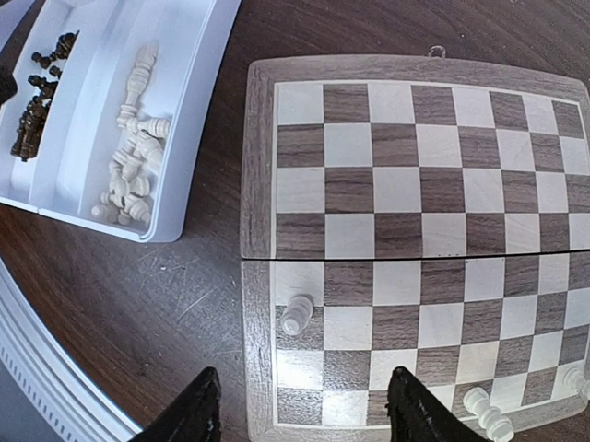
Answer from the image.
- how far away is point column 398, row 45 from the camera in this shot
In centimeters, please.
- It's about 22.2 cm away.
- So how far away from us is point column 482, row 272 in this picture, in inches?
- Roughly 7.0 in.
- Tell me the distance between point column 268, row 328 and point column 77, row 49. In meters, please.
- roughly 0.324 m
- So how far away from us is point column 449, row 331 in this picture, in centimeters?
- 17.9 cm from the camera.
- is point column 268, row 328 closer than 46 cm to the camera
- yep
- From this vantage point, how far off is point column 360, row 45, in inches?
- Depth: 8.9 in.
